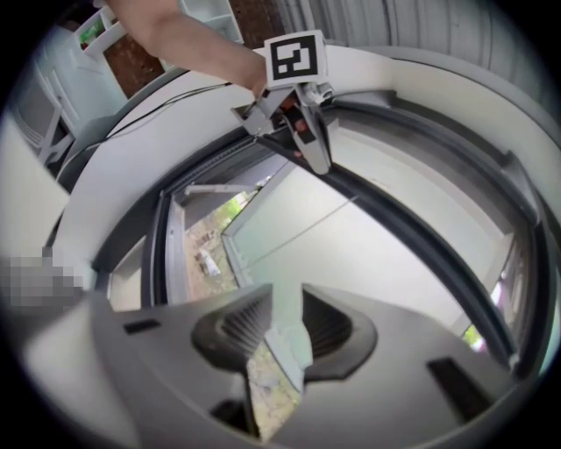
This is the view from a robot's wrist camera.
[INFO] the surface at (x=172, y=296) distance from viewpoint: 18.3 centimeters.
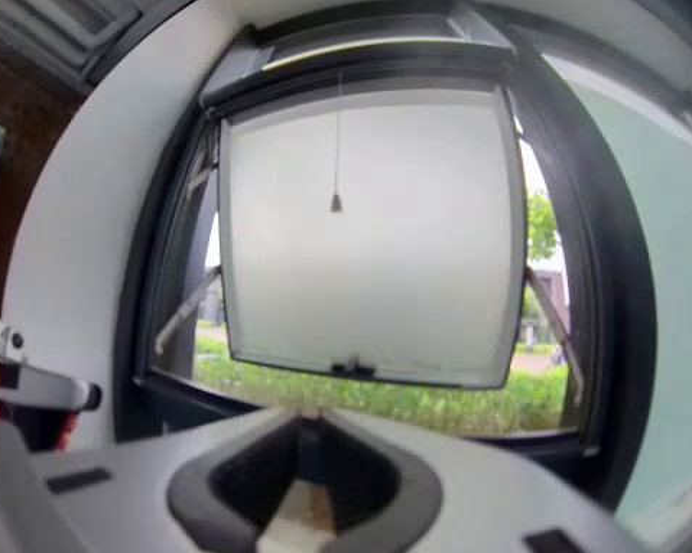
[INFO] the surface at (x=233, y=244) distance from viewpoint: 61.6 centimeters.
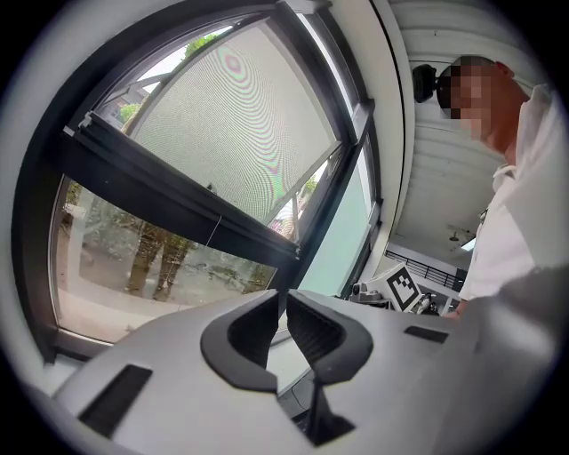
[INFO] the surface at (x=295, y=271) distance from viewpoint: 62.3 centimeters.
